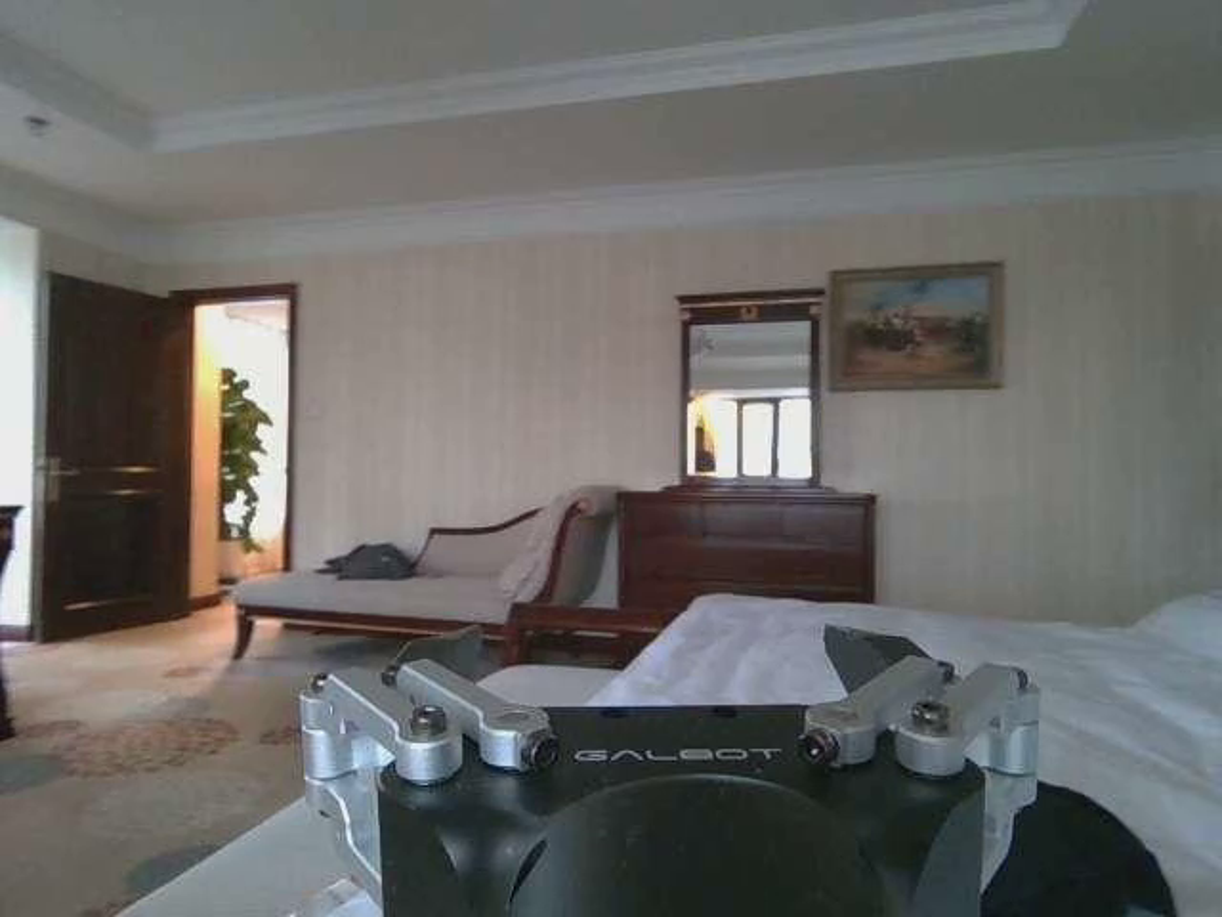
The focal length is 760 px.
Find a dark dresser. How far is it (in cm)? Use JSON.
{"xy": [787, 543], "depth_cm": 335.4}
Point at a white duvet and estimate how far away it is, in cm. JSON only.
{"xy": [1131, 715], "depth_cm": 101.4}
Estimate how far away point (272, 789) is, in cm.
219.4
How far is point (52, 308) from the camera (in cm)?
397.6
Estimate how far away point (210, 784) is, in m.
2.234
